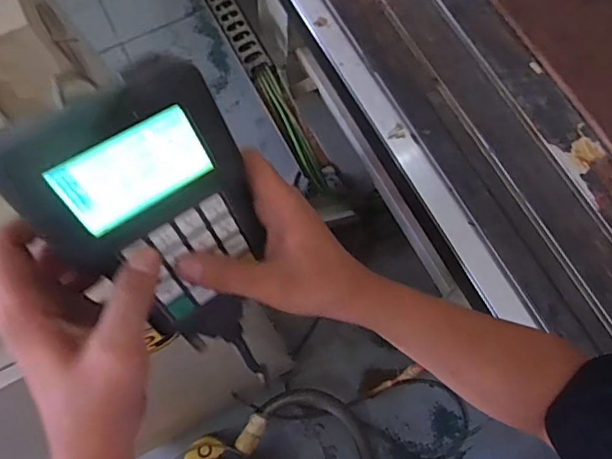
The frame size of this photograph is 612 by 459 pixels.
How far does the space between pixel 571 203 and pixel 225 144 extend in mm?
725

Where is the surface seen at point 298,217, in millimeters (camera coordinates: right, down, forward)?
(-3, -7, 327)

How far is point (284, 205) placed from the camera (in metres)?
0.32

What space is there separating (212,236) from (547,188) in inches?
27.71

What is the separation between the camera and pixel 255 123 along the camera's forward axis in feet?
5.93

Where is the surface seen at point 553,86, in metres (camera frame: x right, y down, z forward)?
(0.476, -0.275, 0.910)

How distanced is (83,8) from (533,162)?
194.2 centimetres

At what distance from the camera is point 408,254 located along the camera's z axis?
1.59m

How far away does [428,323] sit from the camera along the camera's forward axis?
0.37 metres

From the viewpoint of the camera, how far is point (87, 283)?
333mm

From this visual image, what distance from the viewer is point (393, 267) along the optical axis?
5.402ft

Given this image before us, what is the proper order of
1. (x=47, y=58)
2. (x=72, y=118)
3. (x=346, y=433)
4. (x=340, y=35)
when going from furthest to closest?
(x=346, y=433)
(x=340, y=35)
(x=47, y=58)
(x=72, y=118)

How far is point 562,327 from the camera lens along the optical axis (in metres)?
0.75

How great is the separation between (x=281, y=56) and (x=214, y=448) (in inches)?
49.14

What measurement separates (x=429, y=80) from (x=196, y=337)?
2.485ft

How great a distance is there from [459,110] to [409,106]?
0.311ft

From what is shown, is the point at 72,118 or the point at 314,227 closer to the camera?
the point at 72,118

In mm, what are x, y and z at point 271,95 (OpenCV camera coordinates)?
(-91, -399, 1572)

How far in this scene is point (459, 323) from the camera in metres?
0.37

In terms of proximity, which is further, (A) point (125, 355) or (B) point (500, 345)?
(B) point (500, 345)

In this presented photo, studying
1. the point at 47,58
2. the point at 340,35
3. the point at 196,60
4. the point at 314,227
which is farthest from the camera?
the point at 196,60

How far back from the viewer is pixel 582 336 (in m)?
0.73

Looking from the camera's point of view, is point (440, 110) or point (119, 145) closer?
point (119, 145)
